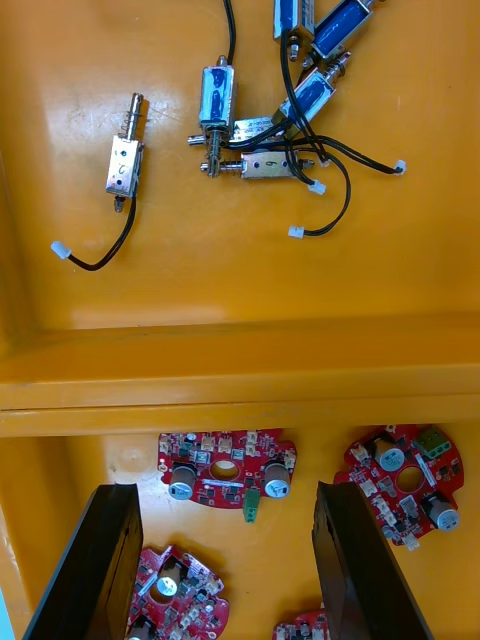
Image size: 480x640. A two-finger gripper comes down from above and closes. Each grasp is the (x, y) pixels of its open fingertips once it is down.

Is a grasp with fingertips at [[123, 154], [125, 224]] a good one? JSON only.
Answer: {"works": false, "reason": "too_narrow"}

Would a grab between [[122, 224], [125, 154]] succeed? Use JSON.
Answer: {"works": false, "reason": "too_narrow"}

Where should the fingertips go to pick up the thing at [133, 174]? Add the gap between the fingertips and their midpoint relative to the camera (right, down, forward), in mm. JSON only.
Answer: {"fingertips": [[92, 176], [155, 204]], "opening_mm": 39, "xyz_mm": [-60, -68, 222]}

